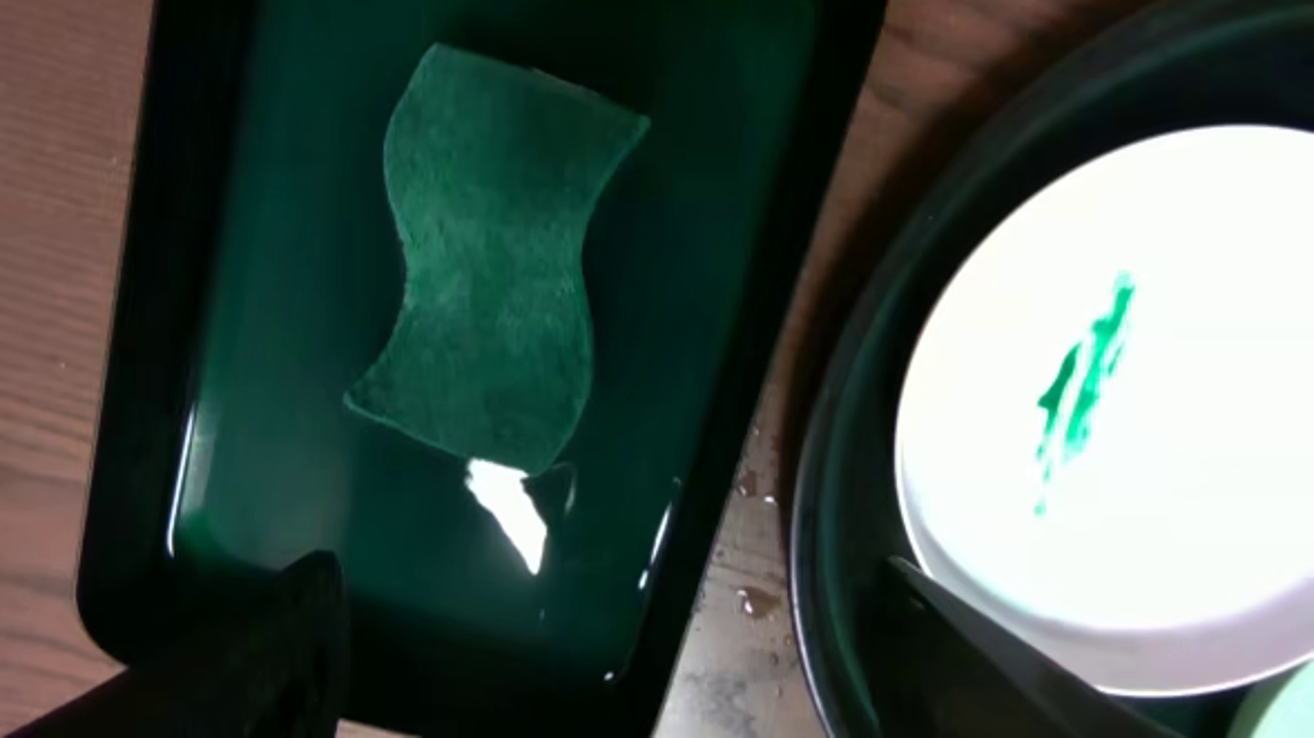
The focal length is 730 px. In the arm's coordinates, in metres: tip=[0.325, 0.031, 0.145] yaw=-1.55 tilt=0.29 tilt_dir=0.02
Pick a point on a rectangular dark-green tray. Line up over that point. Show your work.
Rectangular dark-green tray: at (717, 32)
Spot straight below the gripper: (600, 363)
Gap right in the image ≈ 0.035 m
Gap up in the image ≈ 0.106 m
Image right, in the arm's axes = (cos(yaw), sin(yaw)) = (cos(-1.55), sin(-1.55)) = (0.021, -1.000)
Image up, in the arm's axes = (-sin(yaw), cos(yaw)) = (1.000, 0.021)
Move = gap right * image right + gap up * image up = 0.035 * (0.021, -1.000) + 0.106 * (1.000, 0.021) = (0.107, -0.033) m
Target = tip + move = (0.325, 0.031) + (0.107, -0.033) = (0.432, -0.002) m
Distance to move = sqrt(0.107^2 + (-0.033)^2) = 0.112 m
Lined up before the move (within 0.02 m)? 0.112 >= 0.02, so no
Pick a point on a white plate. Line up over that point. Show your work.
White plate: at (1114, 527)
Spot straight below the gripper: (600, 363)
Gap right in the image ≈ 0.181 m
Gap up in the image ≈ -0.056 m
Image right, in the arm's axes = (cos(yaw), sin(yaw)) = (cos(-1.55), sin(-1.55)) = (0.021, -1.000)
Image up, in the arm's axes = (-sin(yaw), cos(yaw)) = (1.000, 0.021)
Move = gap right * image right + gap up * image up = 0.181 * (0.021, -1.000) + (-0.056) * (1.000, 0.021) = (-0.052, -0.182) m
Target = tip + move = (0.325, 0.031) + (-0.052, -0.182) = (0.273, -0.151) m
Distance to move = sqrt((-0.052)^2 + (-0.182)^2) = 0.189 m
Lined up before the move (within 0.02 m)? 0.189 >= 0.02, so no
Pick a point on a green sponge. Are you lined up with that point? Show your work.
Green sponge: at (507, 146)
Spot straight below the gripper: (600, 363)
Gap right in the image ≈ -0.028 m
Gap up in the image ≈ 0.069 m
Image right, in the arm's axes = (cos(yaw), sin(yaw)) = (cos(-1.55), sin(-1.55)) = (0.021, -1.000)
Image up, in the arm's axes = (-sin(yaw), cos(yaw)) = (1.000, 0.021)
Move = gap right * image right + gap up * image up = -0.028 * (0.021, -1.000) + 0.069 * (1.000, 0.021) = (0.068, 0.029) m
Target = tip + move = (0.325, 0.031) + (0.068, 0.029) = (0.393, 0.060) m
Distance to move = sqrt(0.068^2 + 0.029^2) = 0.074 m
Lined up (within 0.02 m)? 0.074 >= 0.02, so no
